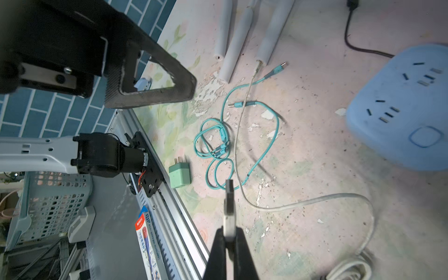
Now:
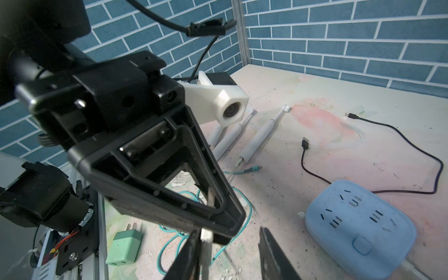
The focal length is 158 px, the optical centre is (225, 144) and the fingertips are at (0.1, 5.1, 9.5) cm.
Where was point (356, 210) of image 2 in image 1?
[428, 90]
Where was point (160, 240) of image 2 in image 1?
[203, 165]
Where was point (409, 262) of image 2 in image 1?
out of view
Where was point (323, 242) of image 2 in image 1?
[367, 140]
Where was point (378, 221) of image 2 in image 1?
out of view
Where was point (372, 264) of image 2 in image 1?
[437, 155]
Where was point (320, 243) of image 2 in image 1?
[364, 141]
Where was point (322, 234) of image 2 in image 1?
[367, 132]
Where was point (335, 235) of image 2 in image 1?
[385, 131]
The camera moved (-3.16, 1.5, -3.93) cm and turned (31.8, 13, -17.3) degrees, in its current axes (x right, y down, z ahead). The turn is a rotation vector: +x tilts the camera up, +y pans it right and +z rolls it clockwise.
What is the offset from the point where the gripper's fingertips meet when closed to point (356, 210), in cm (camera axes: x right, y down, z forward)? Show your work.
In image 1: (428, 90)
Lens distortion: small, but non-square pixels can throw off triangulation
Depth ~ 21.4 cm
Right of the camera ~ 17.8 cm
Down from the camera ~ 8.2 cm
From the fingertips = (right, down, depth) - fingertips = (17.8, 8.2, 21.4) - (0.1, 5.1, 9.5) = (17.7, 3.1, 11.9) cm
Would the fingertips close on that exact spot? no
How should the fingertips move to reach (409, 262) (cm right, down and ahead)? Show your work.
In image 1: out of view, so can't triangulate
Depth ~ 17.8 cm
Right of the camera ~ 20.8 cm
Down from the camera ~ 12.4 cm
From the fingertips = (right, down, depth) - fingertips = (20.8, 12.4, 17.8) - (0.1, 5.1, 9.5) = (20.7, 7.3, 8.3) cm
Would the fingertips close on that exact spot? no
